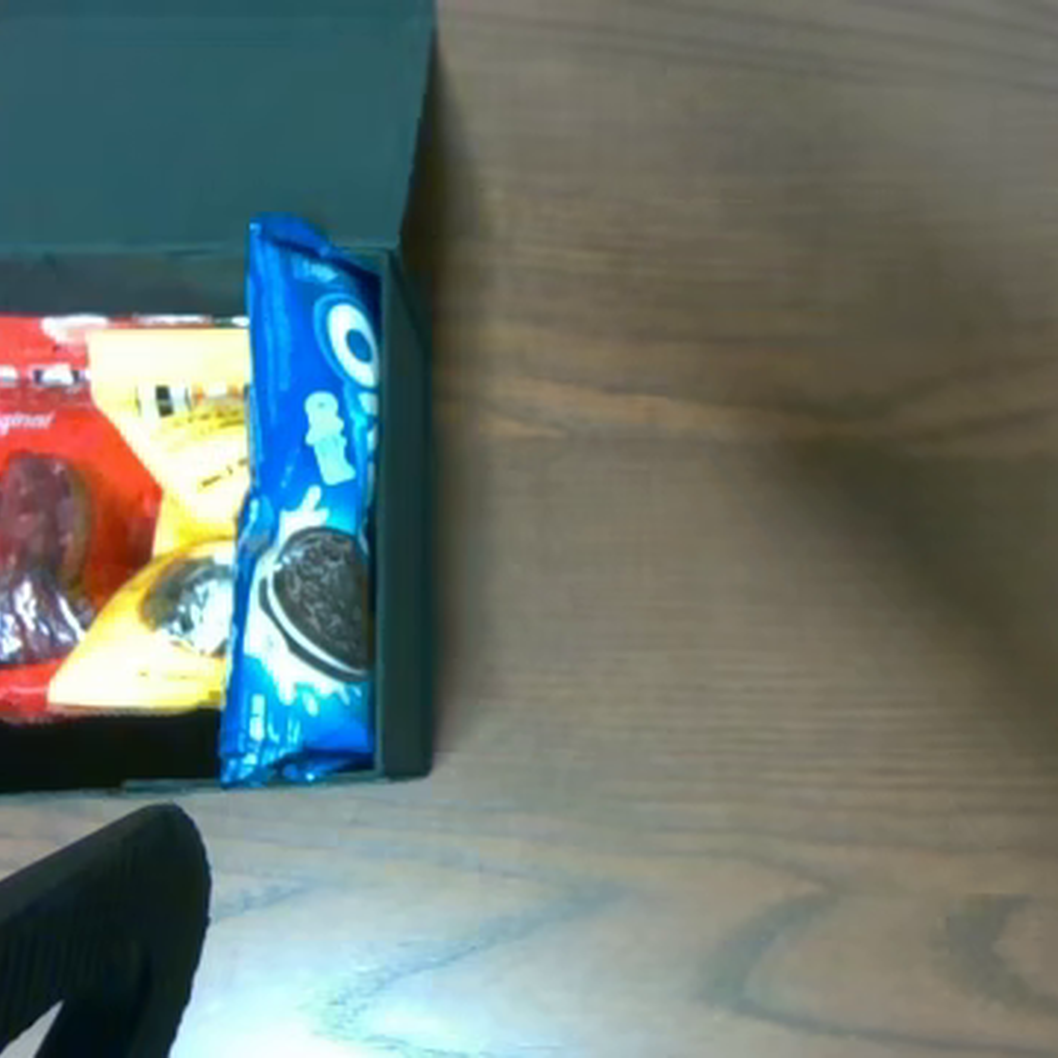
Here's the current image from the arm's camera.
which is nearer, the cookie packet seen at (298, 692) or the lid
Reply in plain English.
In the depth comparison of the cookie packet seen at (298, 692) and the lid, the closer one is the cookie packet.
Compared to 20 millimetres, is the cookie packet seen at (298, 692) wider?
yes
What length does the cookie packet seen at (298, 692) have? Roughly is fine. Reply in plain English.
In real life, the cookie packet seen at (298, 692) is about 183 millimetres long.
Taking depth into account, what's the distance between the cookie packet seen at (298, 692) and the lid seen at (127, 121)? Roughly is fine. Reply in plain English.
From the cookie packet seen at (298, 692) to the lid seen at (127, 121) it is 255 millimetres.
